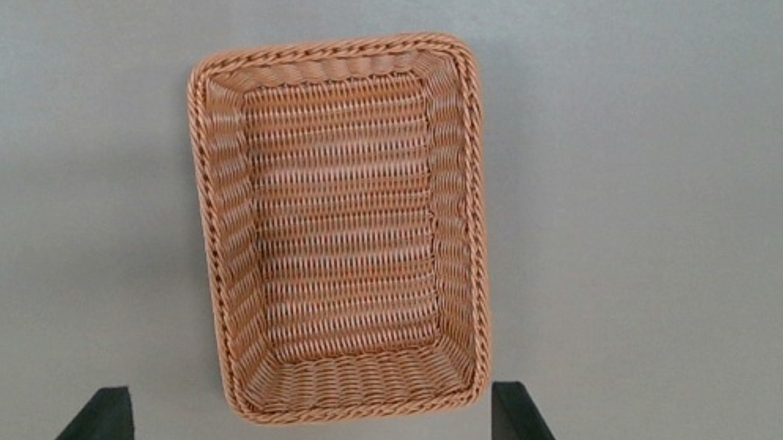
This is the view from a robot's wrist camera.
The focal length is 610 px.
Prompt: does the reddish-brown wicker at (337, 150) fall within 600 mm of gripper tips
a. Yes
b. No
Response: a. Yes

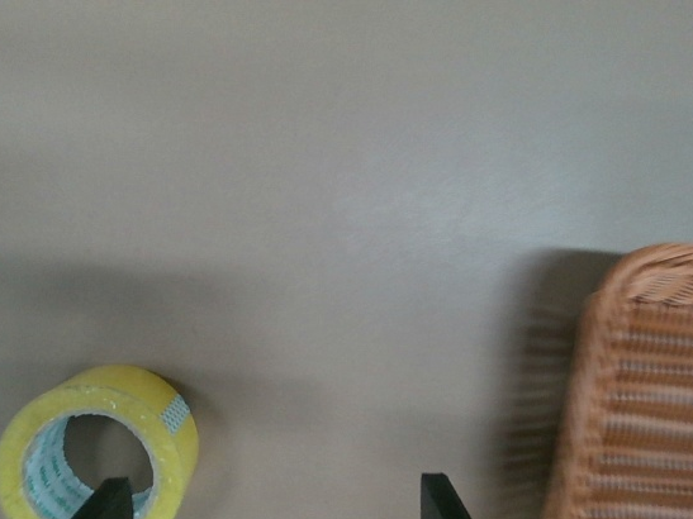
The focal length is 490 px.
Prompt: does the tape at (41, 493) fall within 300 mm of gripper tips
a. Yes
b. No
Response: a. Yes

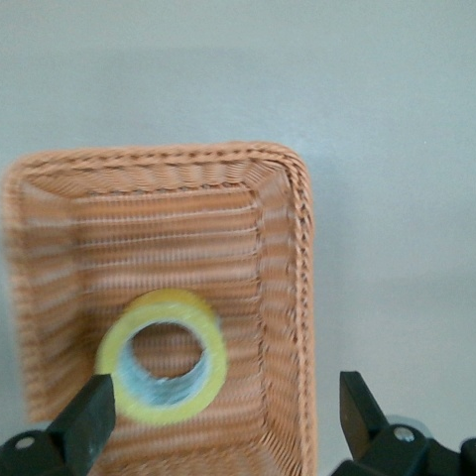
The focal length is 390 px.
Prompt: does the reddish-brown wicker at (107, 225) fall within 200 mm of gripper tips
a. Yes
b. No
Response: b. No

